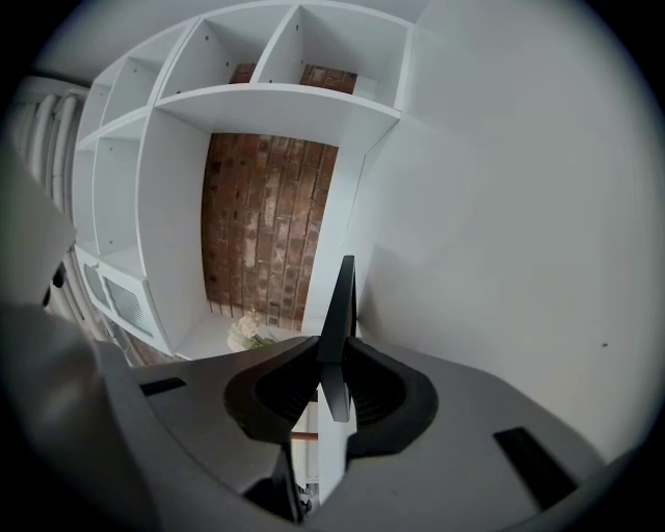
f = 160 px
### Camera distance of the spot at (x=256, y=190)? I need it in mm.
507 millimetres

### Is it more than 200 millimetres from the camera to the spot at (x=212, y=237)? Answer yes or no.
Yes

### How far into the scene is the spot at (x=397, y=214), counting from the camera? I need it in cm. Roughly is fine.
20 centimetres

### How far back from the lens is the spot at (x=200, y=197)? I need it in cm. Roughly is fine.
42 centimetres

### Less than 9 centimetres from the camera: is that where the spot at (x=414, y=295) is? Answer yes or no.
No

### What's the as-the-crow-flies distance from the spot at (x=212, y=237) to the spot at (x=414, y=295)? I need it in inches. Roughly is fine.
28 inches

